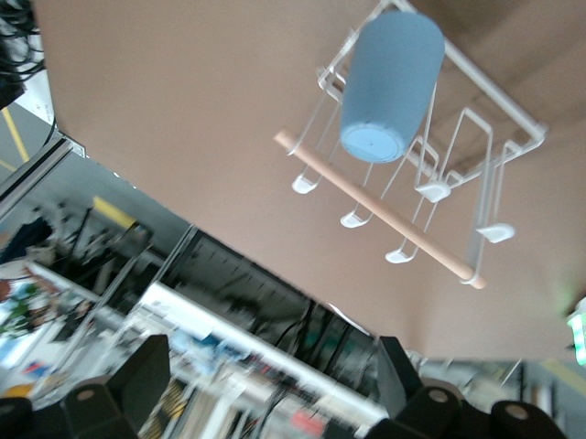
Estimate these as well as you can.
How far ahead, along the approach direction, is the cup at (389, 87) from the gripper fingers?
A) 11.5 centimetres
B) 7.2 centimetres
A
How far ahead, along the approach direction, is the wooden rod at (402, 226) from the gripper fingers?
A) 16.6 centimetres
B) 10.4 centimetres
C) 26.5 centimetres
A
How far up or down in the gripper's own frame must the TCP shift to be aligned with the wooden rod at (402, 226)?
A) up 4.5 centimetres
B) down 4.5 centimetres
A
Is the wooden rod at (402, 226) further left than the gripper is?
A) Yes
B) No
B
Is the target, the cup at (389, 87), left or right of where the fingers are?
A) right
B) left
A
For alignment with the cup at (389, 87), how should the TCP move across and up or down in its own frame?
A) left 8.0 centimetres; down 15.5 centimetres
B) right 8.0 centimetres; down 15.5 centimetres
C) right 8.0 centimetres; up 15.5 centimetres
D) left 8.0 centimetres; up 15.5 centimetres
C
